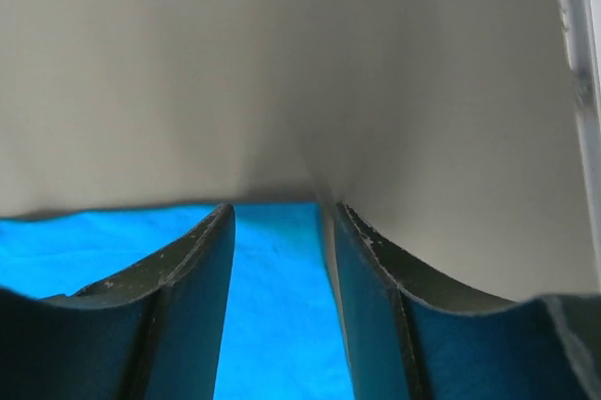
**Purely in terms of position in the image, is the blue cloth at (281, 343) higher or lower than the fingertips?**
lower

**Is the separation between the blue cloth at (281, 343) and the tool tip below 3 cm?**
no

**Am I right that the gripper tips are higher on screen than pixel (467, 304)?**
yes

